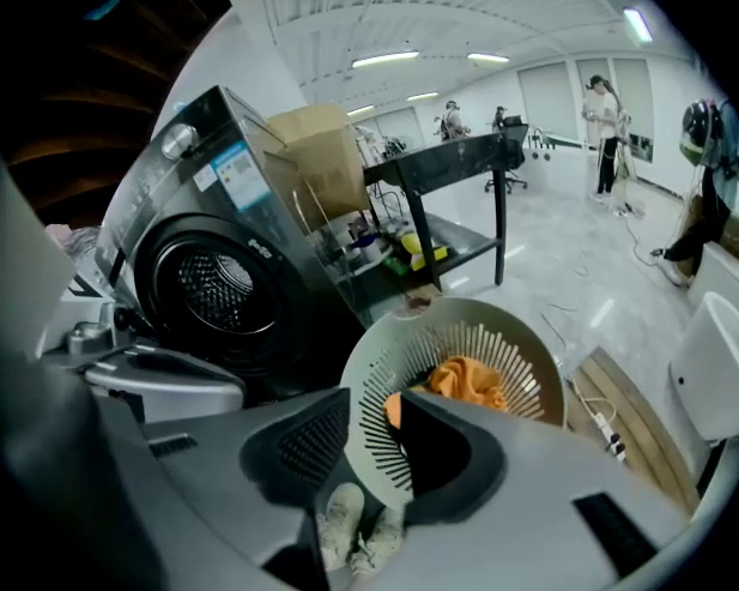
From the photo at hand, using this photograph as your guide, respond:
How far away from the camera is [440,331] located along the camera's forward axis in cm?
39.6

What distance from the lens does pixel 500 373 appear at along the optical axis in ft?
0.982

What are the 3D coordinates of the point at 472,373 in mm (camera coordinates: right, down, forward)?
(192, 145, 292)

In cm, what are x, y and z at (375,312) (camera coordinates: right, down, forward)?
(2.8, 7.9, 84.8)

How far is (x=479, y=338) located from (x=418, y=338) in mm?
139

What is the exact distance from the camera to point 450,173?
1.789 ft

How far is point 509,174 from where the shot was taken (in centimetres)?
202.1

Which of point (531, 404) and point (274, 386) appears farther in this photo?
point (274, 386)

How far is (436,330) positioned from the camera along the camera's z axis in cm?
39.6

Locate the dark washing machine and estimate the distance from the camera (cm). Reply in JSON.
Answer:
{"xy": [209, 288], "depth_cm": 62.5}

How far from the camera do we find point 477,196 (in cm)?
224.1

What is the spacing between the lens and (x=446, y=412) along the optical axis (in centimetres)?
6.9

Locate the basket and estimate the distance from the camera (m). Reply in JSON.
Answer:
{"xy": [528, 351], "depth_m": 0.231}

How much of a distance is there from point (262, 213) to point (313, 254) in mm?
123

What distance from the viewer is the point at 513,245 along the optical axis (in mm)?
1242

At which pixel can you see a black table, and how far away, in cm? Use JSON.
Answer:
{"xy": [492, 155], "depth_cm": 52.0}

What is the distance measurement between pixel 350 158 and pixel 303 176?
0.790ft

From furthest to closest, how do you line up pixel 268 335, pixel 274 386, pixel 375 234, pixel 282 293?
1. pixel 375 234
2. pixel 274 386
3. pixel 268 335
4. pixel 282 293

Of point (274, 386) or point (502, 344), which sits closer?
point (502, 344)

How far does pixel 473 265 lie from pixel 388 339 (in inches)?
46.42
